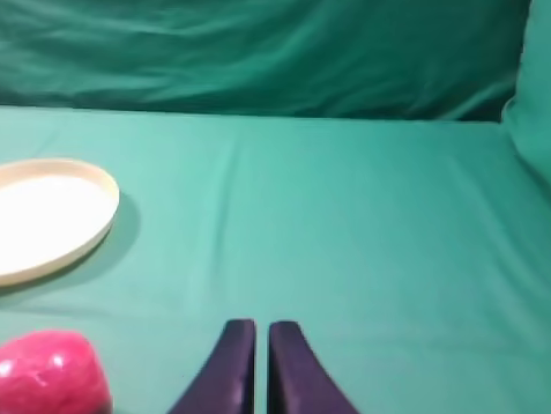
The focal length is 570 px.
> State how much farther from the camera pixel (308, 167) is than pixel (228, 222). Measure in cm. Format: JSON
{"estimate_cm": 9.2}
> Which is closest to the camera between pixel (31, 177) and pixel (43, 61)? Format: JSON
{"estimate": "pixel (31, 177)"}
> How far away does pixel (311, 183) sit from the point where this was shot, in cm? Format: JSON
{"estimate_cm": 61.5}
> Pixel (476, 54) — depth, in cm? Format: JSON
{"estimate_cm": 70.2}
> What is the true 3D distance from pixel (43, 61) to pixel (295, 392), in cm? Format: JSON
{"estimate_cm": 71.8}
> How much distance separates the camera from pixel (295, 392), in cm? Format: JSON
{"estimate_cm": 8.8}
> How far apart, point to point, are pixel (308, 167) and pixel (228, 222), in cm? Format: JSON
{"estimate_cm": 13.9}
